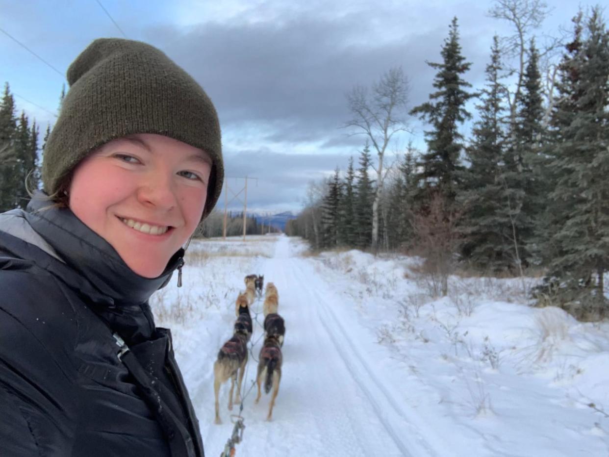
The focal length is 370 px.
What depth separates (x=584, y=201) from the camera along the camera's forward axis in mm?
8359

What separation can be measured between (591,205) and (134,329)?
31.3 feet

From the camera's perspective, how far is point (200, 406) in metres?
4.61

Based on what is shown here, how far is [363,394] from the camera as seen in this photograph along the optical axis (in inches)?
201

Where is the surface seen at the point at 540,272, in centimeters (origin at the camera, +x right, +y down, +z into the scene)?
(794, 148, 1253)

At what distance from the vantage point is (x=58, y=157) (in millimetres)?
1202

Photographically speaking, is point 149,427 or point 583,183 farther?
point 583,183

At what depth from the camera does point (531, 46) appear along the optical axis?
20609 millimetres

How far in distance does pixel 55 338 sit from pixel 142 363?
0.40 metres

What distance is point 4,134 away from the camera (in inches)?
877

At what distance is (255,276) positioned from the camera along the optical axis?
13086 mm

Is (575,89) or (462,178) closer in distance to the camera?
(575,89)

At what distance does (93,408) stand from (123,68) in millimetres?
1045

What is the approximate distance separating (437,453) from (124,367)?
3.76m

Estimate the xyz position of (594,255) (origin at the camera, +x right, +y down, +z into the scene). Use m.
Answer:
(6.22, 0.58, 8.00)

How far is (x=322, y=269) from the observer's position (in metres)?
20.6

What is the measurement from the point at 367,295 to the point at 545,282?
16.3 ft

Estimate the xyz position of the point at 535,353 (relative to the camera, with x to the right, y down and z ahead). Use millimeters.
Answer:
(3830, 2067, 6176)

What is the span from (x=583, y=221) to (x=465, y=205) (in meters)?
7.00

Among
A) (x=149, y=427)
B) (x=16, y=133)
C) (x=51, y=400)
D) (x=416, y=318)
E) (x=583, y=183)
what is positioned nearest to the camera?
(x=51, y=400)

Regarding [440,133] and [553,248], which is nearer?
[553,248]

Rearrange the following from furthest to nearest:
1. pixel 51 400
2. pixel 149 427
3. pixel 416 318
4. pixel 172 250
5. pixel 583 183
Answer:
1. pixel 416 318
2. pixel 583 183
3. pixel 172 250
4. pixel 149 427
5. pixel 51 400

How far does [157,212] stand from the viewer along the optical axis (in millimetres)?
1154
